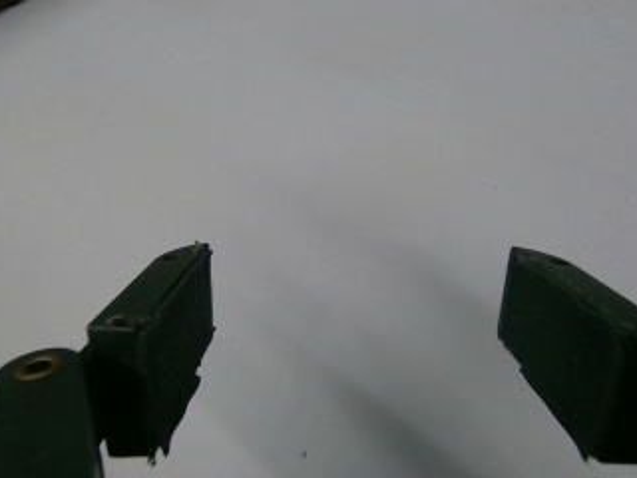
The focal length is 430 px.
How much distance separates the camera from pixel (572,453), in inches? 5 in
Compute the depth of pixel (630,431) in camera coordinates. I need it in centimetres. 7 cm
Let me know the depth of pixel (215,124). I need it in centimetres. 23 cm
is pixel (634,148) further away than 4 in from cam yes
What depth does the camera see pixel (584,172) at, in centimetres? 19 cm
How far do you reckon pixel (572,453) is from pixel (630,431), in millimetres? 79 mm
